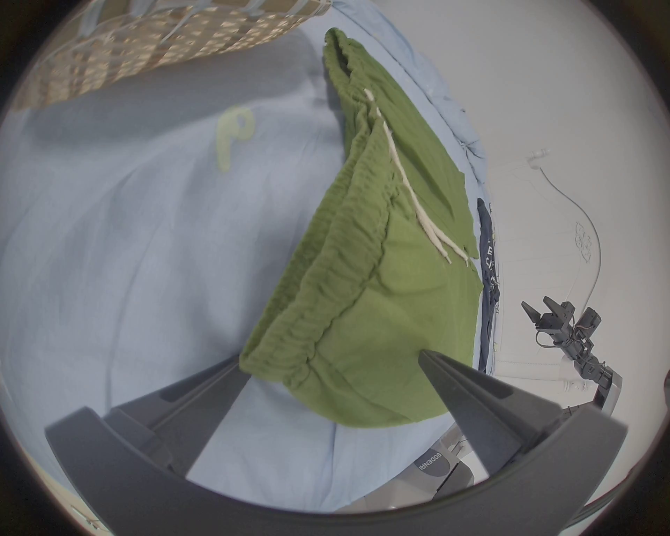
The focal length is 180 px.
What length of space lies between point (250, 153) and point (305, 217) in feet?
0.17

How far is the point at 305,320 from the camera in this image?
7.5cm

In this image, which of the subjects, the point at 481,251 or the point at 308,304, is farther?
the point at 481,251

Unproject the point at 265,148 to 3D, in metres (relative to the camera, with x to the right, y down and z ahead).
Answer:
(-0.043, -0.074, 0.095)

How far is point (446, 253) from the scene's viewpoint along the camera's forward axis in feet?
0.68

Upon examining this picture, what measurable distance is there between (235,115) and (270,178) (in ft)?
0.17

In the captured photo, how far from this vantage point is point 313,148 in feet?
0.39

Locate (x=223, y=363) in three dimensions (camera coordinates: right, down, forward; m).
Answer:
(-0.051, 0.043, 0.068)

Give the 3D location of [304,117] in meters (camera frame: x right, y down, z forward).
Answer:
(-0.024, -0.117, 0.114)

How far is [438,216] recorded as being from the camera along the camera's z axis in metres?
0.21

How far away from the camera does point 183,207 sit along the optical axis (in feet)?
0.22

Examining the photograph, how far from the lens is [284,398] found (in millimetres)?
88

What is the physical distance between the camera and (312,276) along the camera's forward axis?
0.07 meters

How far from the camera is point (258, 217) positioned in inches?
3.62

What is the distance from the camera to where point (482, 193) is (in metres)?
0.78

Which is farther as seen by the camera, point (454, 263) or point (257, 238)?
point (454, 263)

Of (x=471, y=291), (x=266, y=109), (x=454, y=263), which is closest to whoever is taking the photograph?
(x=266, y=109)

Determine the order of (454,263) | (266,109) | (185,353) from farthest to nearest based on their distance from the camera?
(454,263)
(266,109)
(185,353)

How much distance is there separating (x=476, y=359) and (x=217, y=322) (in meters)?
0.62

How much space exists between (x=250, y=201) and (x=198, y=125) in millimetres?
58

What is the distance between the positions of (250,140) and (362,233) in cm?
8.9

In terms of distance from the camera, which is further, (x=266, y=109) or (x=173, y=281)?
(x=266, y=109)
